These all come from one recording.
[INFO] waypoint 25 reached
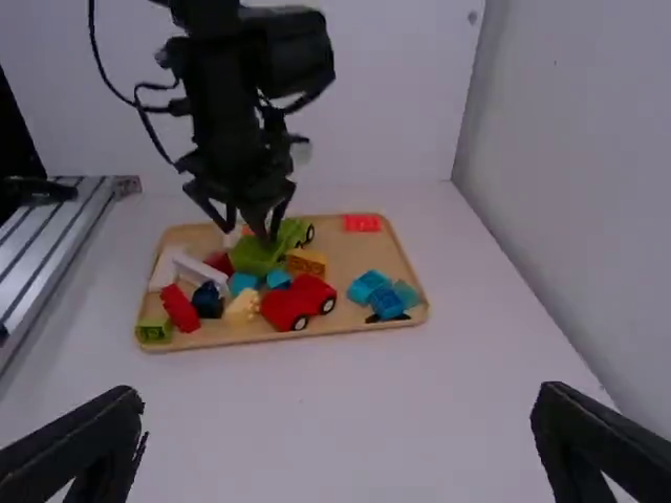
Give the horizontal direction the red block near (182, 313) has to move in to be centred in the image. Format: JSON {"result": "right"}
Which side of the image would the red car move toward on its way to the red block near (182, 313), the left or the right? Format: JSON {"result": "left"}
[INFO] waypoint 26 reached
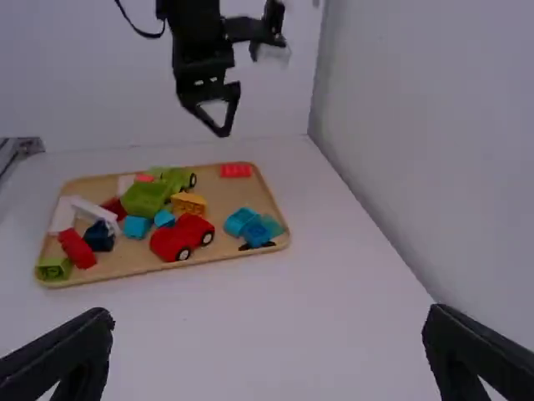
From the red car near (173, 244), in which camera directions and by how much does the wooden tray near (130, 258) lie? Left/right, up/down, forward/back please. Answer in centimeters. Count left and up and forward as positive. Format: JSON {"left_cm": 6.6, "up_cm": -2.2, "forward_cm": 0.6}
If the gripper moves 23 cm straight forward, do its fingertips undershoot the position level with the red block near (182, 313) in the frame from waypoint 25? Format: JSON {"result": true}
